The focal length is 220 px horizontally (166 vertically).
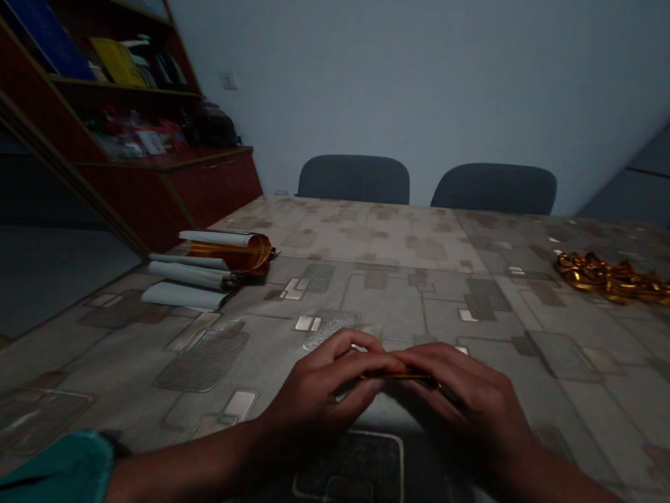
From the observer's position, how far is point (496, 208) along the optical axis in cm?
65.1

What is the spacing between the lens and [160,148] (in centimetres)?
129.2

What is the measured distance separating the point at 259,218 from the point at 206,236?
246mm

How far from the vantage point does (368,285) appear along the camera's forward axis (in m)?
0.383

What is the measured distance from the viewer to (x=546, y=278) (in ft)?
1.253

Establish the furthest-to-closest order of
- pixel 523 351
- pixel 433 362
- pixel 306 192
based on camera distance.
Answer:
1. pixel 306 192
2. pixel 523 351
3. pixel 433 362

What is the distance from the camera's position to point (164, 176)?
3.796 ft

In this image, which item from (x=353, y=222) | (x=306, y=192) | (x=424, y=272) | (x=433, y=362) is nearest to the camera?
(x=433, y=362)

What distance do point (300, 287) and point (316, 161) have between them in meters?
0.603

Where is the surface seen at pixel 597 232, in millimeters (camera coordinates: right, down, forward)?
(750, -73, 531)

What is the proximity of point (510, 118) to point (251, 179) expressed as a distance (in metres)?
1.602

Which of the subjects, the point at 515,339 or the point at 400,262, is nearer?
the point at 515,339

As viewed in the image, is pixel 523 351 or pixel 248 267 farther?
pixel 248 267

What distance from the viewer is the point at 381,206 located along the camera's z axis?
2.317 ft

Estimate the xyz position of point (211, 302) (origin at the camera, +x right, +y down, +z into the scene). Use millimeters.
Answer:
(-182, 101, 359)

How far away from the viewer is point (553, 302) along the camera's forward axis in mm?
330

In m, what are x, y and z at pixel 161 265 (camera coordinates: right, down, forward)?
(-0.258, 0.027, 0.370)

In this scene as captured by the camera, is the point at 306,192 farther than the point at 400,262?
Yes

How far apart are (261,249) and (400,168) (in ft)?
1.989

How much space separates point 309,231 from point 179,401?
421 millimetres

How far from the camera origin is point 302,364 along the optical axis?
0.190 metres

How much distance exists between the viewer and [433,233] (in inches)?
21.24

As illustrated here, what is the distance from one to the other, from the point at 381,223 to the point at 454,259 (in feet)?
0.772
